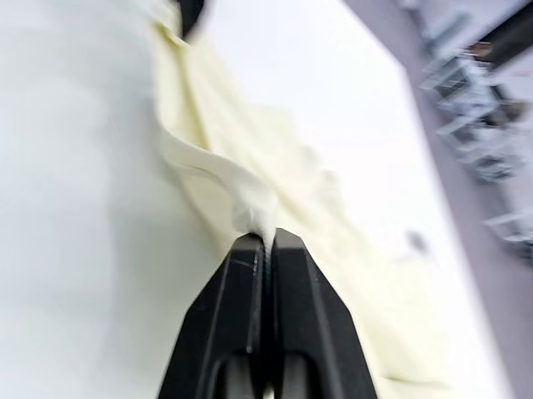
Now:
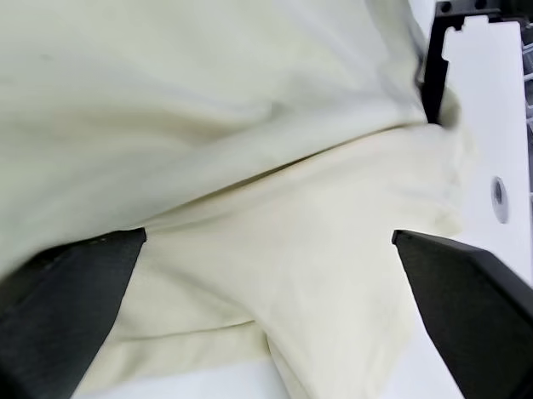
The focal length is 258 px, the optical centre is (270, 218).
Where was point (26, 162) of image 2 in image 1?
[112, 308]
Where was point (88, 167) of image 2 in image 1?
[141, 302]
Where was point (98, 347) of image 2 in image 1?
on the gripper
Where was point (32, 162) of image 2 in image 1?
[114, 307]
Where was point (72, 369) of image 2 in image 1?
on the gripper
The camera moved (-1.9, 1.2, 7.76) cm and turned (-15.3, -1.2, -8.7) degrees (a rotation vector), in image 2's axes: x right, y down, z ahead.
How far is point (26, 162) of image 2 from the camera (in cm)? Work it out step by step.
Match in image 1: (112, 308)
Lens distortion: small
Corrected for the turn = (112, 308) rotated by (15.3, 1.2, 8.7) degrees = (120, 213)
Disparity in x = 120 − 26 = 94 px
Pixels from centre = 120 − 270 = -150 px
Depth = (focal length × move right − pixels from centre × move ahead) ÷ disparity = (258 × (-1.9) − (-150) × 7.76) ÷ 94 = (-490.2 − (-1164)) ÷ 94 = 673.8 ÷ 94 = 7.2 cm
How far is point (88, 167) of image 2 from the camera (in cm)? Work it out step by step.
Match in image 1: (141, 302)
Lens distortion: small
Corrected for the turn = (141, 302) rotated by (15.3, 1.2, 8.7) degrees = (147, 211)
Disparity in x = 147 − 88 = 59 px
Pixels from centre = 147 − 270 = -123 px
Depth = (focal length × move right − pixels from centre × move ahead) ÷ disparity = (258 × (-1.9) − (-123) × 7.76) ÷ 59 = (-490.2 − (-954.48)) ÷ 59 = 464.28 ÷ 59 = 7.9 cm
